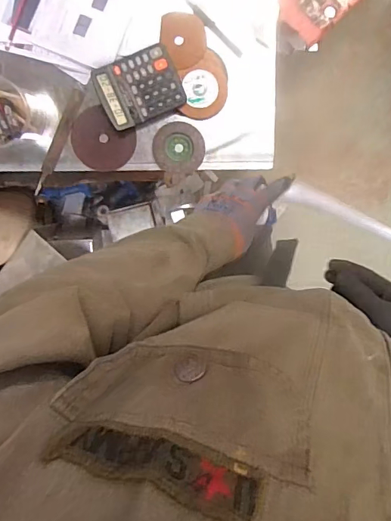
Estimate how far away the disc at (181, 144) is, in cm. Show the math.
Endpoints: (151, 148), (205, 147)
Actual size ≈ 10.1 cm
Size in the image = sqrt((205 - 151)^2 + (148 - 147)^2) = 54 px
Focal length ≈ 440 px
Distance = focal length * actual size / size in the image = 440 * 10.1 / 54 = 82.3 cm
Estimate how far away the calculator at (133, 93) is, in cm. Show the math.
Endpoints: (101, 106), (177, 73)
Actual size ≈ 15.1 cm
Size in the image = sqrt((177 - 101)^2 + (106 - 73)^2) = 83 px
Distance = focal length * actual size / size in the image = 440 * 15.1 / 83 = 80.0 cm
